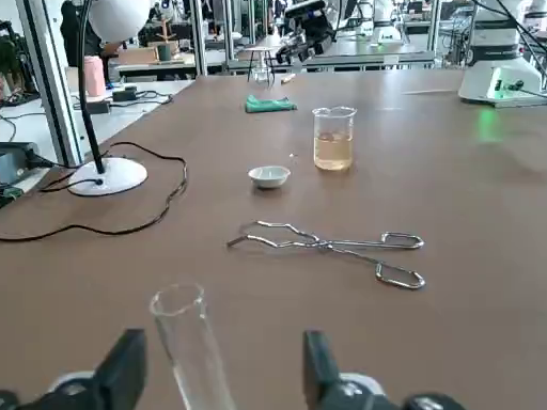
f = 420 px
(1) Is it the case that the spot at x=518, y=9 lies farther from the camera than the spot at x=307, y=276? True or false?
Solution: True.
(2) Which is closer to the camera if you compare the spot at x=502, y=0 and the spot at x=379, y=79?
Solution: The spot at x=502, y=0.
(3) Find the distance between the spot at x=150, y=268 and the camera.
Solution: 477 millimetres.
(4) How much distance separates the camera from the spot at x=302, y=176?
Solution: 725 millimetres.
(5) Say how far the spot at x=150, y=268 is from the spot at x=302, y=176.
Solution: 338 millimetres.
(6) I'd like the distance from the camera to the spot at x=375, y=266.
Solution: 467 millimetres.
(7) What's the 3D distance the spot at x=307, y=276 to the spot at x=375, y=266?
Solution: 78 millimetres.
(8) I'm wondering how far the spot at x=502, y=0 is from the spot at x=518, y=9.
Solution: 45 millimetres.
